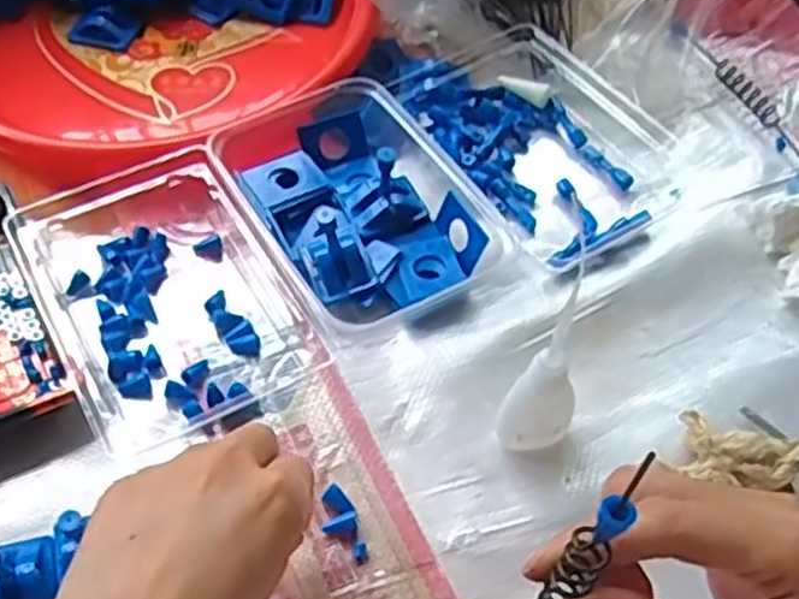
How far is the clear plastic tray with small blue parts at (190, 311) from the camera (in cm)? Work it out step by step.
Edges: (183, 152), (315, 455)
Physical span: about 17.5 cm
Apparent span = sqrt((315 - 183)^2 + (455 - 152)^2) = 331 px
Focal length: about 890 px
Depth = focal length * physical span / apparent span = 890 * 17.5 / 331 = 47.1 cm
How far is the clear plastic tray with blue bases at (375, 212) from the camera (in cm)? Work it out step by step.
Edges: (296, 102), (426, 317)
Physical span: about 14.0 cm
Apparent span = sqrt((426 - 296)^2 + (317 - 102)^2) = 251 px
Depth = focal length * physical span / apparent span = 890 * 14.0 / 251 = 49.6 cm
